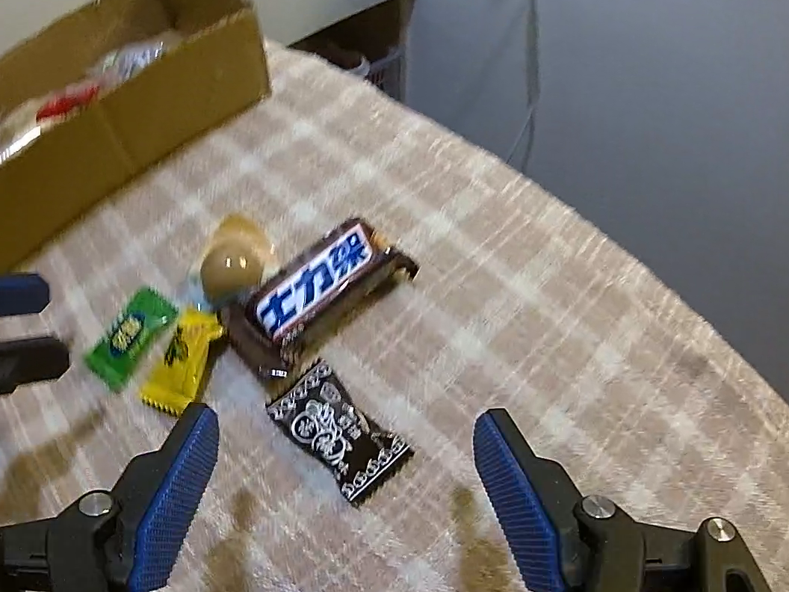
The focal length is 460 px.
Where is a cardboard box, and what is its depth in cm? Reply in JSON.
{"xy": [131, 121], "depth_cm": 21.3}
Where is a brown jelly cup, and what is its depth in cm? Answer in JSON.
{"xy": [231, 264], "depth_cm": 19.2}
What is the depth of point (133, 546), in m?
0.066
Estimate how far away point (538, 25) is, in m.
0.502
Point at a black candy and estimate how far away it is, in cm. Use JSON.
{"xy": [337, 433], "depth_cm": 15.8}
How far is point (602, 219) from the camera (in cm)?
63.1
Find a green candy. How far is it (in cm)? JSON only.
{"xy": [131, 338], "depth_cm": 18.8}
